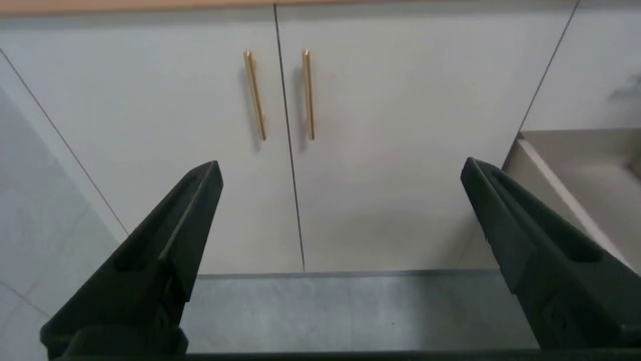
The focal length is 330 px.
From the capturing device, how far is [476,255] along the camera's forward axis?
2.782 feet

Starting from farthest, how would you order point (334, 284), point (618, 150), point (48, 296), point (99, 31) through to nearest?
point (334, 284), point (618, 150), point (48, 296), point (99, 31)

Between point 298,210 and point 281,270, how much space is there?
9.96 inches

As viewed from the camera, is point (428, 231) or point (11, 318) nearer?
point (11, 318)

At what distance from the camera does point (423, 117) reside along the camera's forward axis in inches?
21.62

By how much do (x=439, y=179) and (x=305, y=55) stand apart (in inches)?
14.80

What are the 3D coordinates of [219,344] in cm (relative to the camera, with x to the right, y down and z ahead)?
(-27.3, 43.0, 87.0)

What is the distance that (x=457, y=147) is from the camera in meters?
0.599

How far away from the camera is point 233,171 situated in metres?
0.623

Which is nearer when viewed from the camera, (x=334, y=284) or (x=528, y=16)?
(x=528, y=16)

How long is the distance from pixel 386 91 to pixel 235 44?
238mm

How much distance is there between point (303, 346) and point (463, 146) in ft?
2.112

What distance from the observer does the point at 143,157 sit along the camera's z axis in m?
0.589

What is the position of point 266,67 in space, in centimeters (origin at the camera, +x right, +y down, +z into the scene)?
(-7.9, -17.7, 47.9)

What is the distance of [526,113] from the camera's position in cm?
55.1

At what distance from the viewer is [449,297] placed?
0.940 metres

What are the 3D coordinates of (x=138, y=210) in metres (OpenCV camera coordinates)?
(-0.390, 0.051, 0.688)

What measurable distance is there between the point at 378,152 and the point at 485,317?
631 mm

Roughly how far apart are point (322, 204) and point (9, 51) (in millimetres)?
559

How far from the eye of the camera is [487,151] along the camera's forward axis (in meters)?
0.607

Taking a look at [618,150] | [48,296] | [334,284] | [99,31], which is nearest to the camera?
[99,31]

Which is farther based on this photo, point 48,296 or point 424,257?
point 424,257

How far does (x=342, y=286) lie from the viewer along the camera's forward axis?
3.234 ft
